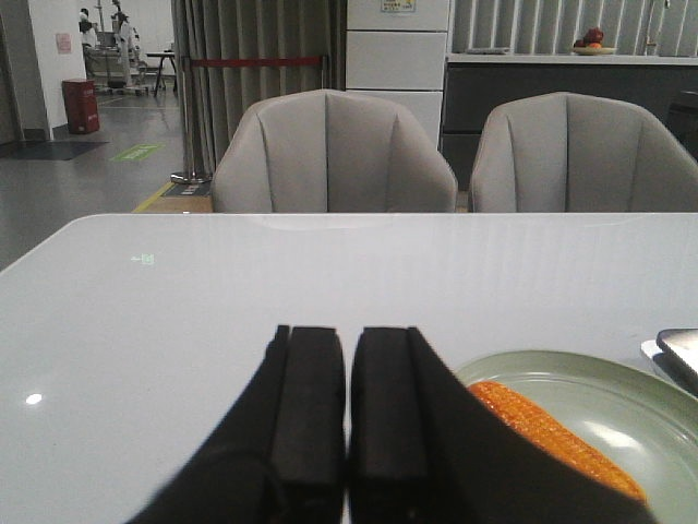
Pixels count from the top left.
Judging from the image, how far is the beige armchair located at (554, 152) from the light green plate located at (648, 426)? ~36.3 inches
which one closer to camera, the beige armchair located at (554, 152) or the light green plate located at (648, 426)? the light green plate
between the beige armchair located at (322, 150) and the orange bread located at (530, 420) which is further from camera the beige armchair
